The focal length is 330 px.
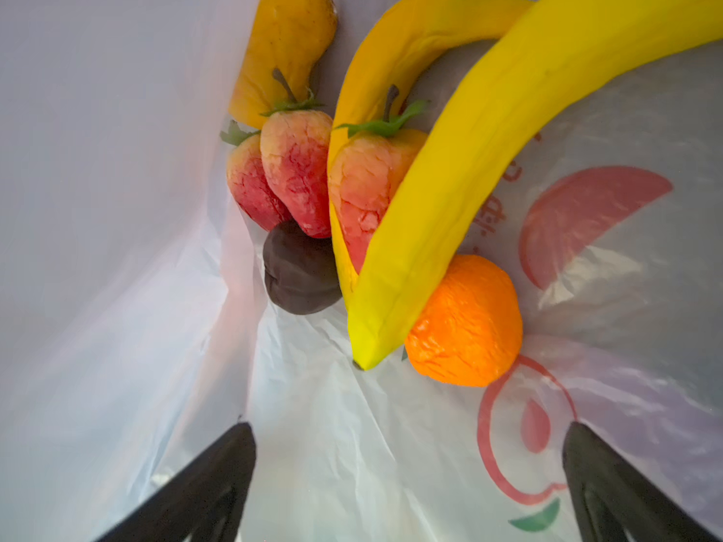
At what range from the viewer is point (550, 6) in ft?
0.280

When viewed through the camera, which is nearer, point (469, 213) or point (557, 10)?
point (557, 10)

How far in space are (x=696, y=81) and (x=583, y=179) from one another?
0.040m

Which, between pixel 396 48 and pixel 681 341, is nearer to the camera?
pixel 681 341

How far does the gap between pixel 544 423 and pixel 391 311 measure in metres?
0.085

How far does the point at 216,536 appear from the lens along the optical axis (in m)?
0.089

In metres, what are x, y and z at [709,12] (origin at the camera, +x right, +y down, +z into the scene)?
(0.091, -0.063, 0.071)

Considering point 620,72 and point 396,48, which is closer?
point 620,72

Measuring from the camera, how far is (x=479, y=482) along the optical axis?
17.6cm

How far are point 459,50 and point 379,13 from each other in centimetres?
5.2

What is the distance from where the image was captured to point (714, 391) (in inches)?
3.62

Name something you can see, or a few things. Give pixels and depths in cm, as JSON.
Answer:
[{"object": "orange", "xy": [466, 323], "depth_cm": 13.0}, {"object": "yellow pear-shaped fruit", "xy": [284, 41], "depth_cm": 18.0}, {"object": "dark plum-like fruit", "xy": [300, 272], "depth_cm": 20.2}, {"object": "banana", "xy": [491, 151], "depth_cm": 10.3}]

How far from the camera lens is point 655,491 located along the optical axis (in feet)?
0.204

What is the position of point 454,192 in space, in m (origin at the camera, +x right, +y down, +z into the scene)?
(0.033, -0.026, 0.110)

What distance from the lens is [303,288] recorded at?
20.5 cm

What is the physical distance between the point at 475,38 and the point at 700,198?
0.314ft

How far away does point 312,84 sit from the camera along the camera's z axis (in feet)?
0.699

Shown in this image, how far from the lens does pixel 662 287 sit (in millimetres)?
105
